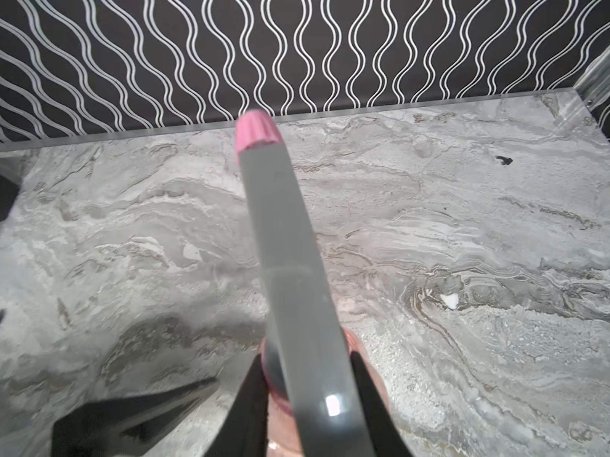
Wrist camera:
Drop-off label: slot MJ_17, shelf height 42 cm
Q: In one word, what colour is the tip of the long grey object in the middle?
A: Pink
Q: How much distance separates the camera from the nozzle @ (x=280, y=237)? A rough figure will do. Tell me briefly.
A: I'd say 76mm.
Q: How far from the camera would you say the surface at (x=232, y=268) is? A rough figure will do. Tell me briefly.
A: Its depth is about 365mm.
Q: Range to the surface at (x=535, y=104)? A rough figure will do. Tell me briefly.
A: Roughly 426mm from the viewpoint.
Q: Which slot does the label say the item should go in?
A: MJ_17
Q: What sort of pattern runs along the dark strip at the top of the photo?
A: Wavy white lines
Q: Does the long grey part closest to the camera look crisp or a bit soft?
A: A bit soft
